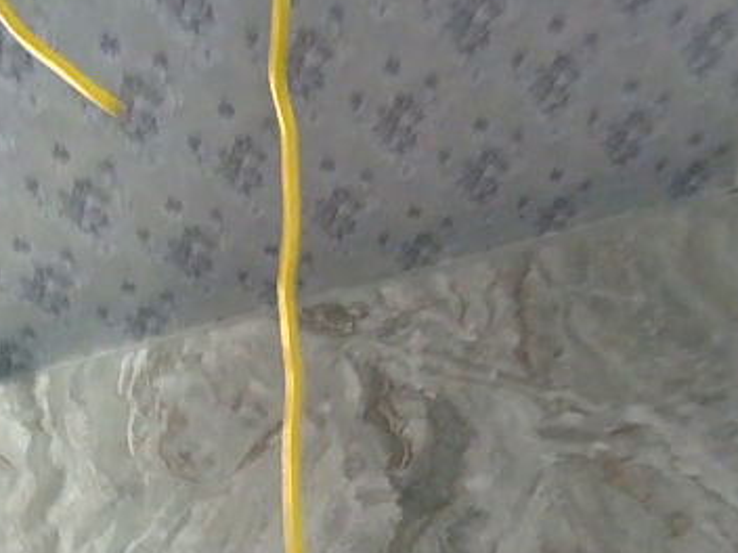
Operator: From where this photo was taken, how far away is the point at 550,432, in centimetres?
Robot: Close to 49.8 centimetres.
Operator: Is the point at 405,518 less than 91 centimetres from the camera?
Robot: yes
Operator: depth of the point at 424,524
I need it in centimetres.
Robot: That's 46.6 centimetres.
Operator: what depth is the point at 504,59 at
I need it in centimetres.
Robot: Estimated at 57.8 centimetres.
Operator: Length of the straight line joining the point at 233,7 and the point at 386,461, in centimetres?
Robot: They're about 29.7 centimetres apart.
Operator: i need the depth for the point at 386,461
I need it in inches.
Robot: Close to 19.7 inches.
